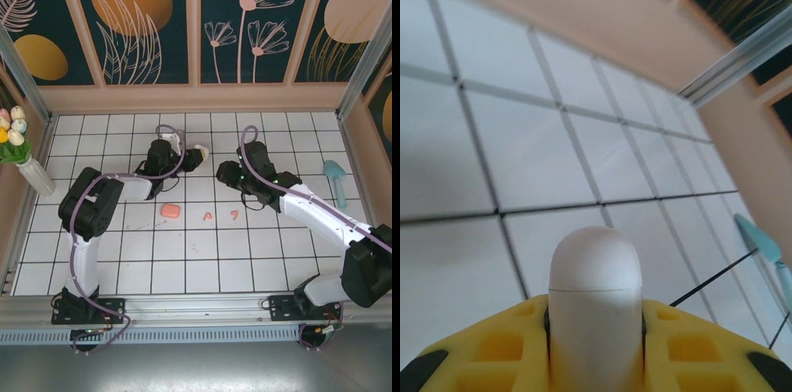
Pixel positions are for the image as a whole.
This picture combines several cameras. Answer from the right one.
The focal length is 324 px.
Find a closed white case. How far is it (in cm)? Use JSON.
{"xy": [594, 298], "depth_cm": 6.5}
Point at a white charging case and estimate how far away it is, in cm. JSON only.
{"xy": [594, 273], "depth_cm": 6.7}
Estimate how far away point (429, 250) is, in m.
0.16
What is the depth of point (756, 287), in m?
0.43
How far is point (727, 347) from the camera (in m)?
0.06
